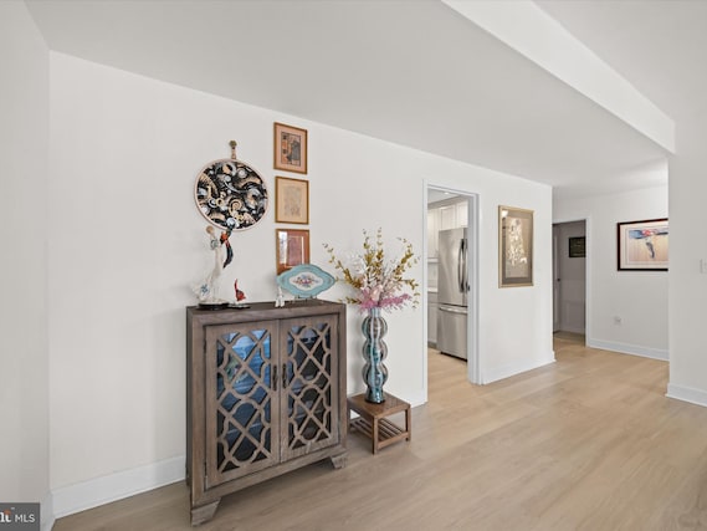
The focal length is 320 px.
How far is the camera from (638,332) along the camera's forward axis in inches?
172

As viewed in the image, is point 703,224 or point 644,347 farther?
point 644,347

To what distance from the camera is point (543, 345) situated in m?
3.96

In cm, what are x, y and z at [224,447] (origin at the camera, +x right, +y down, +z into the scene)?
(-64, 90, 159)

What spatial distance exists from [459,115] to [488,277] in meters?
1.83

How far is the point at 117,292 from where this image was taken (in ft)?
5.45

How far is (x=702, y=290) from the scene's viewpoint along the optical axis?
282 cm

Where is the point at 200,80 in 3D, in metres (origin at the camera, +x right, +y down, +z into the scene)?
(-0.84, -1.01, 1.76)

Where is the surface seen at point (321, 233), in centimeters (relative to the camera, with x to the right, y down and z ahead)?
(-23, -23, 232)

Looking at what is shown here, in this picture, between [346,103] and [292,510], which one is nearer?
[292,510]

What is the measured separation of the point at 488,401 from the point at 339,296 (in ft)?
5.60

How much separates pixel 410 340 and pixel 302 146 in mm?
1792

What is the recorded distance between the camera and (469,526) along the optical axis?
150cm

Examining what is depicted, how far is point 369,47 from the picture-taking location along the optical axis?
1.48m

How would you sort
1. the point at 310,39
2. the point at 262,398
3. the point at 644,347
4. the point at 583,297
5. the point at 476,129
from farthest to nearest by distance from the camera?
the point at 583,297 → the point at 644,347 → the point at 476,129 → the point at 262,398 → the point at 310,39

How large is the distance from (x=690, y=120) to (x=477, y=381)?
300 centimetres

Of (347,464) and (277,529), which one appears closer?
(277,529)

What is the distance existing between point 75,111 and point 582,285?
6.65m

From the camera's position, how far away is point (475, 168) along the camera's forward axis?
3.29 m

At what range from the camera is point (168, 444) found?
5.90ft

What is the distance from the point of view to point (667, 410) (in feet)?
8.82

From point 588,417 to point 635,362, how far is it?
221cm

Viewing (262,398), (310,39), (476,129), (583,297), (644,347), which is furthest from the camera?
(583,297)
